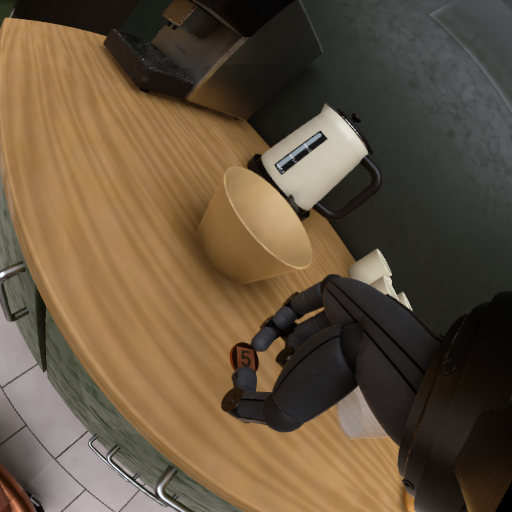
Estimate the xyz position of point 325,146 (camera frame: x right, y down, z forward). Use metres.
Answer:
(0.125, -0.197, 0.397)

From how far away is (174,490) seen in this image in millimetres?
282

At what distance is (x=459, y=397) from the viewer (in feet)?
0.089

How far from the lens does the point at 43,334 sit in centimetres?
28.5

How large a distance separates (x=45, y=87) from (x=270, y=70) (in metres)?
0.499

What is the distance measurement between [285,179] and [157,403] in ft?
1.331

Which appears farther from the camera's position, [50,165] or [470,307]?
[470,307]

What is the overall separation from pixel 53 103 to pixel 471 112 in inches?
37.77

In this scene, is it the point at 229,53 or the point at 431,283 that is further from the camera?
the point at 431,283

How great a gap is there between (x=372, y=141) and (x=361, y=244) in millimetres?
323

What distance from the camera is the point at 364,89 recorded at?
565 millimetres

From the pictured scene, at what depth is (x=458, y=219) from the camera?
1.855ft

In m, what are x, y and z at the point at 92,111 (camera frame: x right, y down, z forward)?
(-0.206, -0.182, 0.221)

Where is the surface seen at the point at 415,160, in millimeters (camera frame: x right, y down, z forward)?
(470, -281, 576)

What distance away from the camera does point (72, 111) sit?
19.5 cm

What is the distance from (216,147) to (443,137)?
651 millimetres

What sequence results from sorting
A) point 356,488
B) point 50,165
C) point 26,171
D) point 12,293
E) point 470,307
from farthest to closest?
point 470,307
point 12,293
point 356,488
point 50,165
point 26,171

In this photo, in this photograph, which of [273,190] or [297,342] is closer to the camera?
[297,342]

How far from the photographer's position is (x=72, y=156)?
0.174 meters

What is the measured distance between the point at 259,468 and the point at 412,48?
987 mm

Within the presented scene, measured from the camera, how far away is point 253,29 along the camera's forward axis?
1.053ft

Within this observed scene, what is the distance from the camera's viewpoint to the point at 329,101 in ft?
2.038

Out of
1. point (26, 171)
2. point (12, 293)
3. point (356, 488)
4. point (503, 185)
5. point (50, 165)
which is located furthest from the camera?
point (503, 185)
